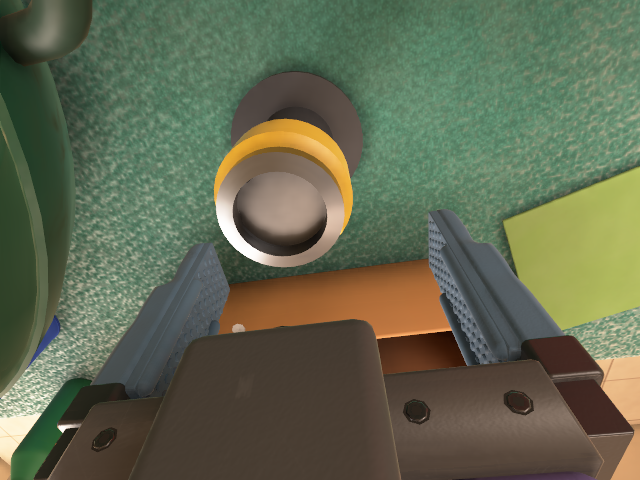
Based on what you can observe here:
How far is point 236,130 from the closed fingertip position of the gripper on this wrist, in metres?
0.15

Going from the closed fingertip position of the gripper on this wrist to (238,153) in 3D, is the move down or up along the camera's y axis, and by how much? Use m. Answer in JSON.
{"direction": "up", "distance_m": 0.046}

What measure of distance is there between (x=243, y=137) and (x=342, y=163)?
0.05m

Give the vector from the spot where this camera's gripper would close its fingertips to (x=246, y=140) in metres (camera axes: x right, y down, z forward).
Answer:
(-0.035, -0.052, 0.001)

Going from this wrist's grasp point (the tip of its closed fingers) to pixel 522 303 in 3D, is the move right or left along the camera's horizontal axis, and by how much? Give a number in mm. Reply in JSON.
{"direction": "right", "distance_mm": 53}

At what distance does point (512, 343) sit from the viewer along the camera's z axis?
0.08 metres

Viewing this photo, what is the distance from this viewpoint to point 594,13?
8.88 inches

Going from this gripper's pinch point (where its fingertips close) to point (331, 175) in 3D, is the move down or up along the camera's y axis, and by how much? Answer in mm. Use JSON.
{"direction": "up", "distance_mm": 35}

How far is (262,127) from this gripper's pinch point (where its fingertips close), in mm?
69

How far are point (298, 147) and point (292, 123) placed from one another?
2.1 cm

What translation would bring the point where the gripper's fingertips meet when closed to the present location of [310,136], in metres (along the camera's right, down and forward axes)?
(-0.005, -0.054, 0.003)

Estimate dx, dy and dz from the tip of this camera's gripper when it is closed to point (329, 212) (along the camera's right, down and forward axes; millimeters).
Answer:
(3, -19, 1)

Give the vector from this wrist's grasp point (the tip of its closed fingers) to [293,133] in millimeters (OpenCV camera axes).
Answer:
(-13, -54, -1)

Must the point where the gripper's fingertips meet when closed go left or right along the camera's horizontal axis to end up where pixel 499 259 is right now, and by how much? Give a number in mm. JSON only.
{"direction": "right", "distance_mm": 56}

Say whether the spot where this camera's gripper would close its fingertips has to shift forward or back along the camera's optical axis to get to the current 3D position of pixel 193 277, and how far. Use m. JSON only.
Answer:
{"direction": "back", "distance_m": 0.025}

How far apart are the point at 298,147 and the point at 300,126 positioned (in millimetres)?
18

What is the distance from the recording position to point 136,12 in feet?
0.75

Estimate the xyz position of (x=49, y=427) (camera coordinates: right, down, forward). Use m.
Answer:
(-0.285, 0.198, 0.365)

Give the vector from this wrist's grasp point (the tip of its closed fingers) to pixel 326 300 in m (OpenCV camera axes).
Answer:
(0.005, 0.046, 0.137)

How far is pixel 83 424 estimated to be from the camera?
0.07 meters
